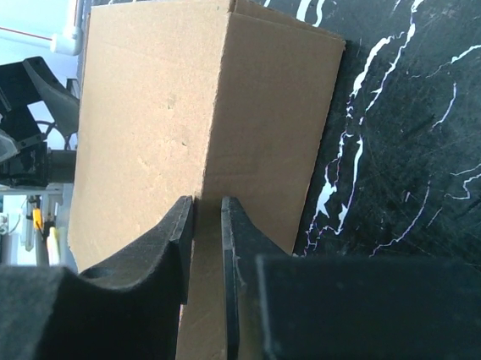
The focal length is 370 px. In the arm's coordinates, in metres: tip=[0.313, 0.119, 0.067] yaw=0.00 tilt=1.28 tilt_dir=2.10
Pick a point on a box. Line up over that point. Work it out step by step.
Box: at (209, 70)
Spot straight below the gripper: (271, 203)
Gap right in the image ≈ 0.015 m, ignoring height (the point only appears left of the landing spot because of the viewpoint)
Gap up in the image ≈ 0.049 m
Image right, in the arm's axes = (cos(yaw), sin(yaw)) = (cos(0.00), sin(0.00)) = (1.000, 0.000)
Image up, in the arm's axes = (-sin(yaw), cos(yaw)) = (0.000, 1.000)
Move = gap right × image right + gap up × image up = 0.015 × (1.000, 0.000) + 0.049 × (0.000, 1.000) = (0.015, 0.049) m
Target = tip + move = (0.313, 0.119) + (0.015, 0.049) = (0.328, 0.168) m
Length of the move = √(0.015² + 0.049²) = 0.051 m
Lined up already (within 0.02 m)? 0.051 ≥ 0.02, so no
